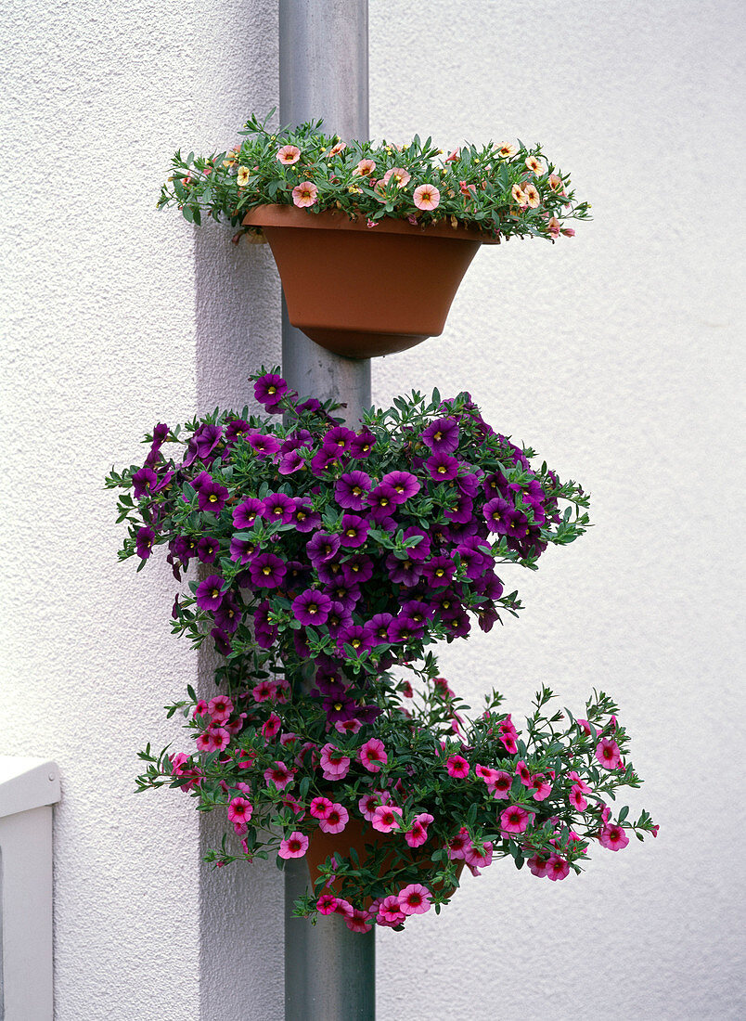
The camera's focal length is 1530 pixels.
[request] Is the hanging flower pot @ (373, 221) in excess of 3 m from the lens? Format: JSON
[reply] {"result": false}
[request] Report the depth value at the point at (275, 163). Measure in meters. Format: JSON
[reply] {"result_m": 1.45}
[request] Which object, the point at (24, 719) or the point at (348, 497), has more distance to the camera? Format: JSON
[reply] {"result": "point at (24, 719)"}
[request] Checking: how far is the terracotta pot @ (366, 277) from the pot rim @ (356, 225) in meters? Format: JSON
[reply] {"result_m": 0.06}
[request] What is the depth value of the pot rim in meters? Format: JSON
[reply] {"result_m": 1.45}
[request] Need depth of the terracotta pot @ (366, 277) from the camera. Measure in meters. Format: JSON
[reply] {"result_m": 1.48}
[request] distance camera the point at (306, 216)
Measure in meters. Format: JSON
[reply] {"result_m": 1.45}
